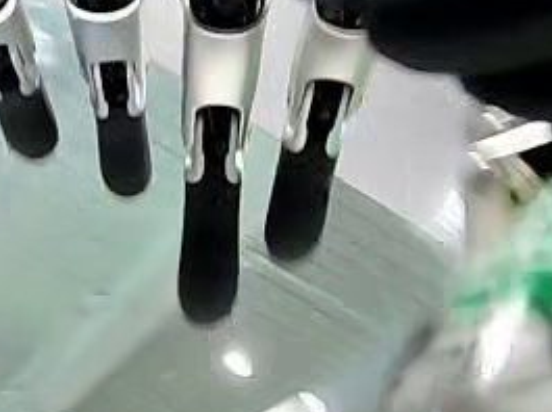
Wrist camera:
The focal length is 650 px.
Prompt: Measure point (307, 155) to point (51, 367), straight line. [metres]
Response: Roughly 0.40 meters

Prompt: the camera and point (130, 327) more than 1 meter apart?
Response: No

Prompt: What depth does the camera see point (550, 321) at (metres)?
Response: Roughly 0.19 meters

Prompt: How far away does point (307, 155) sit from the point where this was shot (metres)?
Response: Roughly 0.18 meters

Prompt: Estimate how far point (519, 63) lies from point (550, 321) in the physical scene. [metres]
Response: Roughly 0.12 meters

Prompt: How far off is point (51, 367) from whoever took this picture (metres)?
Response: Roughly 0.50 meters

